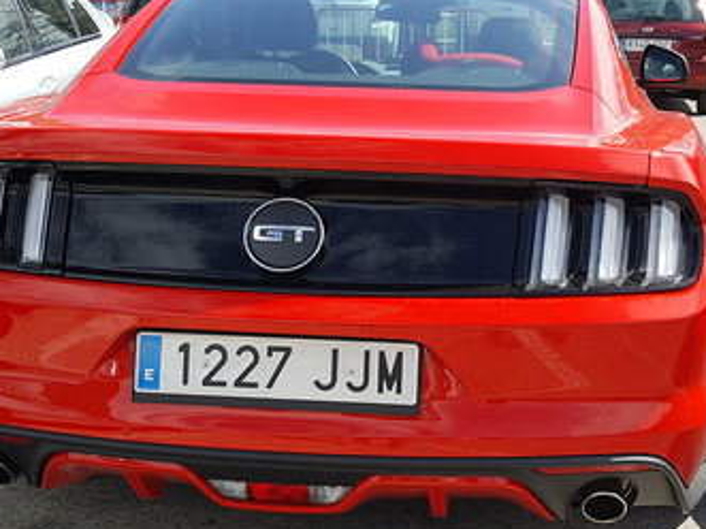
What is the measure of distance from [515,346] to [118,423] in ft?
2.70

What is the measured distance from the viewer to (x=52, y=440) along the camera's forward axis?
8.42ft

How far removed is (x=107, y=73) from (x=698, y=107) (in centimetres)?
1244

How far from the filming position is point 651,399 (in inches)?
96.0

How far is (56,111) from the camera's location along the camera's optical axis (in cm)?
281

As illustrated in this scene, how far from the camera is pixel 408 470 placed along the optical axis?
7.93ft

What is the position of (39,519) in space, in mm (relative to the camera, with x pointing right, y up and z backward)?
(-839, -684, -3334)

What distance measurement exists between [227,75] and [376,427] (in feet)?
3.42

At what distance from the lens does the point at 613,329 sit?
94.0 inches

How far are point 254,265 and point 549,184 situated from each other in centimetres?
62

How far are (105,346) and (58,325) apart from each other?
11cm

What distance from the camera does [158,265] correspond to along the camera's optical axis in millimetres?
2521

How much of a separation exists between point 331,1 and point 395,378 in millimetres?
1364

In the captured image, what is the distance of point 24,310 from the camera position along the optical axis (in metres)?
2.57

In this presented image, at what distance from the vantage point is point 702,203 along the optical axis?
8.21 ft

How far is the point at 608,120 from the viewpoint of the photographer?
2.72 m

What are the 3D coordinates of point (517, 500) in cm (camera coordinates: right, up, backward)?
(34, -49, -249)

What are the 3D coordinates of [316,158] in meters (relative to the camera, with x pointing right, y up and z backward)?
(-0.07, 0.21, -2.42)
